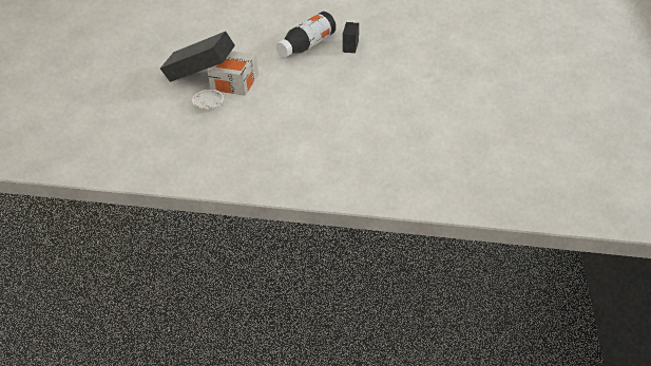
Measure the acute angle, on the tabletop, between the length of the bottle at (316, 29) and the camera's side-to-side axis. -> 49 degrees
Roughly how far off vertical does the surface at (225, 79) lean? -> 0 degrees
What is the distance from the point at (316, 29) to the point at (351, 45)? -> 75 millimeters
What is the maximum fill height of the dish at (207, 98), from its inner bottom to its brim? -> 8 millimeters
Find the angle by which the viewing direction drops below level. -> 45 degrees
